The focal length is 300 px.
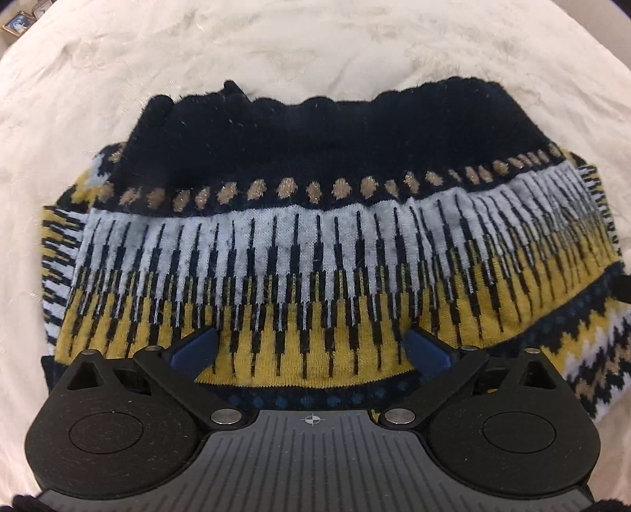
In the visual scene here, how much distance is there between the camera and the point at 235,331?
0.136 meters

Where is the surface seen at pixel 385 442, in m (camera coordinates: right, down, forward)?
(0.015, 0.038, 0.053)

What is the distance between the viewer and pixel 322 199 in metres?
0.153

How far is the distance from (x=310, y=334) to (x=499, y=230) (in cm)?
11.8

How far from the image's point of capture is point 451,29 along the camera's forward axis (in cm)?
22.3

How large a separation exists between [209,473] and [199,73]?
0.827 feet

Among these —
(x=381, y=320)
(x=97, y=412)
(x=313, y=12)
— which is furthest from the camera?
(x=313, y=12)

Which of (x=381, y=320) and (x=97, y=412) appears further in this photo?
(x=381, y=320)

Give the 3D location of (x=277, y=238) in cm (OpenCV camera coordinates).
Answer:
(-1.9, -1.3, 14.7)

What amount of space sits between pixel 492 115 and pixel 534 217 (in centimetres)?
7.6

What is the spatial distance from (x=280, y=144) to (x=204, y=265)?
0.080m

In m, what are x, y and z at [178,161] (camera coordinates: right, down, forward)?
(-0.079, -0.060, 0.152)

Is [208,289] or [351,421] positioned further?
[208,289]

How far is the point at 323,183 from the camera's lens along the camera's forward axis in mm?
155

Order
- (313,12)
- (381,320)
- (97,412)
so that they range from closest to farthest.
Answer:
(97,412) < (381,320) < (313,12)

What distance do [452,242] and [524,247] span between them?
0.049 meters

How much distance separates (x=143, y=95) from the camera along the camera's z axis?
0.181m

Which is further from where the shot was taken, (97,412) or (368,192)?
(368,192)

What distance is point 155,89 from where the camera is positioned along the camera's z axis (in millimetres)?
183

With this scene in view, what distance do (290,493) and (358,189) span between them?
0.140 meters

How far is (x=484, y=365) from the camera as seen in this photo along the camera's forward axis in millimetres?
78

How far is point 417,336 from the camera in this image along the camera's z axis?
0.118 m

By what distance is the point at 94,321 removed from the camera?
0.130 m
